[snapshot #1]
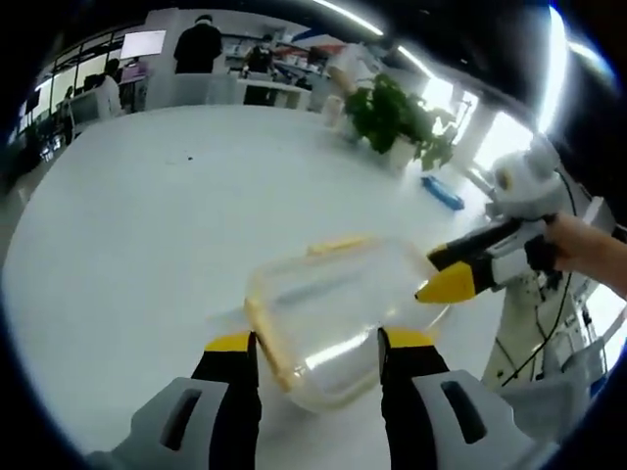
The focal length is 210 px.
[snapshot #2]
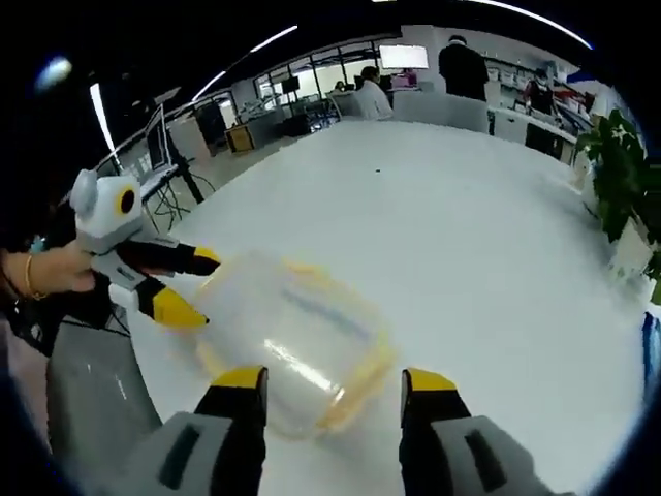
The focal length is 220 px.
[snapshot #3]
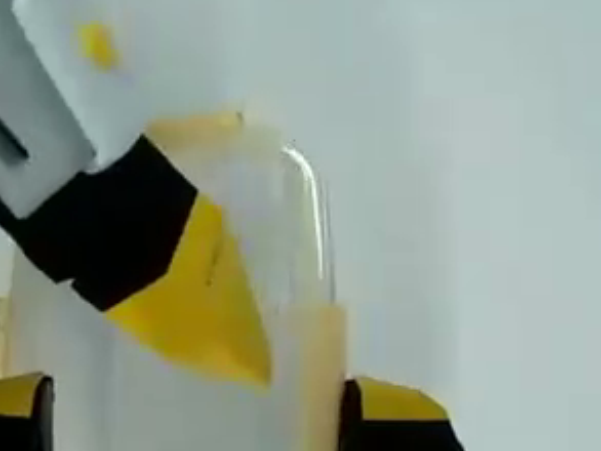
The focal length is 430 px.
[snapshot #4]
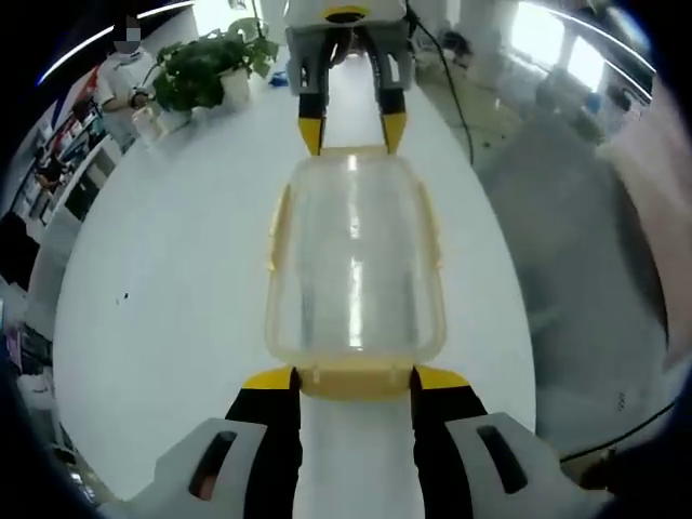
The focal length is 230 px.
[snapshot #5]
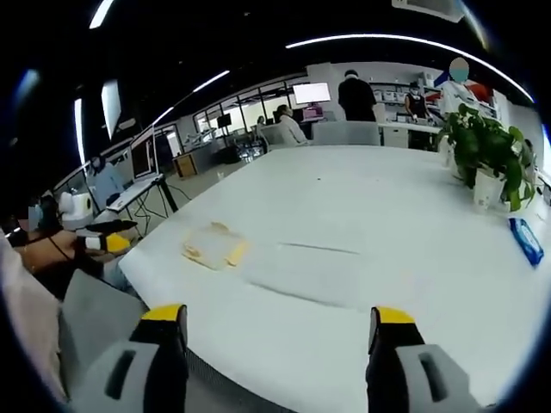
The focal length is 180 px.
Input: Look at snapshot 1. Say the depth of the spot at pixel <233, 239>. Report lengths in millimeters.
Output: 235
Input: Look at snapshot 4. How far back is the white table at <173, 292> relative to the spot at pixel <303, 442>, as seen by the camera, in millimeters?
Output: 74
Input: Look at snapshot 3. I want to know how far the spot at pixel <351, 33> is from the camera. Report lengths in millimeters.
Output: 223
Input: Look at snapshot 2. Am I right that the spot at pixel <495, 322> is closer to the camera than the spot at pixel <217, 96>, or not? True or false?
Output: True.
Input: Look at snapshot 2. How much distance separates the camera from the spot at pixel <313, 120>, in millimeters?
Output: 4208
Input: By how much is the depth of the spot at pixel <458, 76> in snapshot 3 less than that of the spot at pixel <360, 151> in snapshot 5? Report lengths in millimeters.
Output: 654
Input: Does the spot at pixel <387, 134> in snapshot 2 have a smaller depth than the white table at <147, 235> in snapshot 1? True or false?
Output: False.
